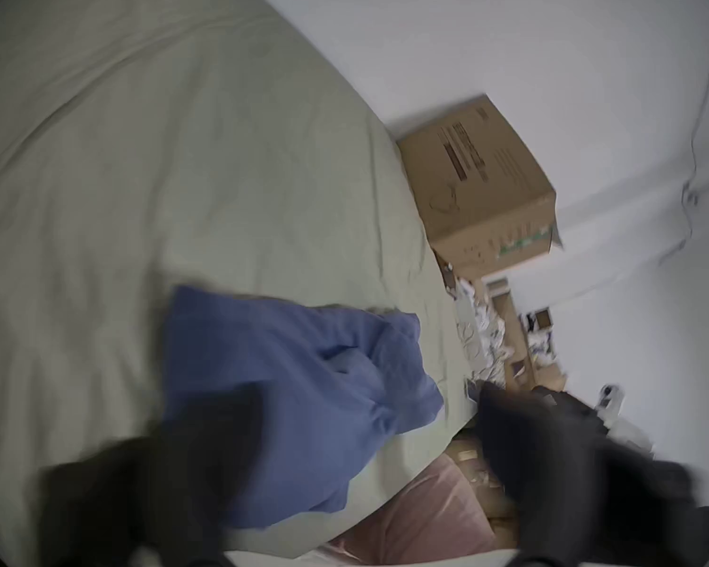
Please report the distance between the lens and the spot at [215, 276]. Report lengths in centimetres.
20.3
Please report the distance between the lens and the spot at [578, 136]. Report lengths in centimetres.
107.9
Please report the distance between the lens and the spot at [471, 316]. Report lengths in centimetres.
91.2
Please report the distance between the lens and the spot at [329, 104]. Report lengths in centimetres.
56.5
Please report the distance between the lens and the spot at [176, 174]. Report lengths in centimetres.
19.0
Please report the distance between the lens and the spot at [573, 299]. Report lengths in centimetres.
242.6
